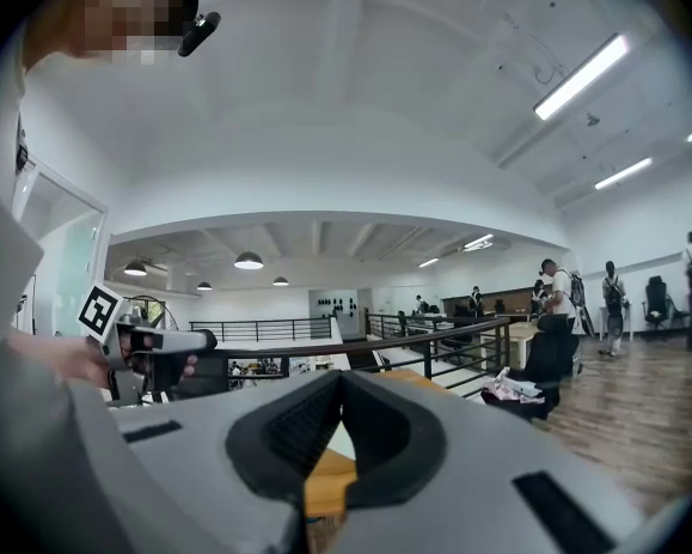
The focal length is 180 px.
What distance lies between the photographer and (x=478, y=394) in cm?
157.7

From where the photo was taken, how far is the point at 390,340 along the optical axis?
1.538m

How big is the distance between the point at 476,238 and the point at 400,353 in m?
4.287

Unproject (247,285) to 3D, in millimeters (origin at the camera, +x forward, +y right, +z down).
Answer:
(6696, -3926, 316)

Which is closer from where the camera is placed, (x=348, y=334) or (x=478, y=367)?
(x=478, y=367)

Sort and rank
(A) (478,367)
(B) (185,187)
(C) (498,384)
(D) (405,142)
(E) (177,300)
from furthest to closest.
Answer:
(E) (177,300) → (A) (478,367) → (D) (405,142) → (B) (185,187) → (C) (498,384)

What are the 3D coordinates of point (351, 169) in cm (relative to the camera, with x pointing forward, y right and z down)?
(172.5, 6.5, -111.8)

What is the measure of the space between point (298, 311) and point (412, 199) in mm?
6468

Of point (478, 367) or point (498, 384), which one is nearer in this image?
point (498, 384)

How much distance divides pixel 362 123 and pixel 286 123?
0.931m

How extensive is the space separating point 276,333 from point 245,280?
2475 millimetres

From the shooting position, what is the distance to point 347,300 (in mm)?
8198

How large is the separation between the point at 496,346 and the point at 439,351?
160.8 cm

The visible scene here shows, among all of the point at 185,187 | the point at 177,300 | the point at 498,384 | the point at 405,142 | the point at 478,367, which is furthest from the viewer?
the point at 177,300

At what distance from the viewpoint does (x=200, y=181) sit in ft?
4.659

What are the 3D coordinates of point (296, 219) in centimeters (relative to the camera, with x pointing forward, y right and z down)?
(164.4, -46.3, -54.8)

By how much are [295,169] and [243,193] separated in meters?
0.558

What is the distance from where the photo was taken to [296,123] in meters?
1.745

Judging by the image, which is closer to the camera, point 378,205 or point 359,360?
point 378,205

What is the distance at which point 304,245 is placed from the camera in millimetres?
6358

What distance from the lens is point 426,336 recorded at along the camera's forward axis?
5.180ft

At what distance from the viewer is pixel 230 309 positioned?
653.6 cm

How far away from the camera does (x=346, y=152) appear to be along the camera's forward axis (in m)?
1.763
